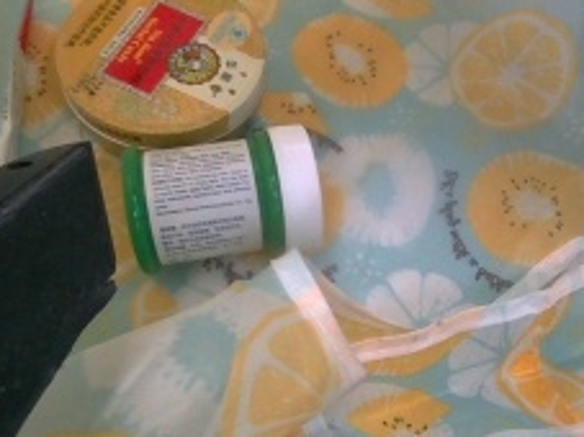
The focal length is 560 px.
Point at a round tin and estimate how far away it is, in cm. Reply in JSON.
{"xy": [160, 60], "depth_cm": 19.3}
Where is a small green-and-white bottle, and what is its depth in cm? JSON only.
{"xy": [219, 199], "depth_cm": 16.0}
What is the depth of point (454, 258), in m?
0.201
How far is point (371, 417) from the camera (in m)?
0.172
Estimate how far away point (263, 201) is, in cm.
16.2
